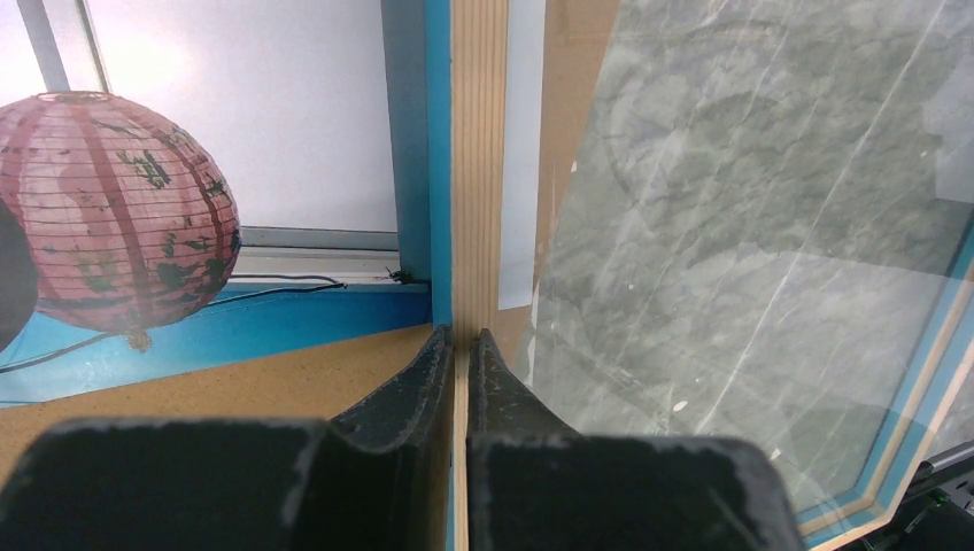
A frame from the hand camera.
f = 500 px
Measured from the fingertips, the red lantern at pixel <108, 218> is 96 mm away.
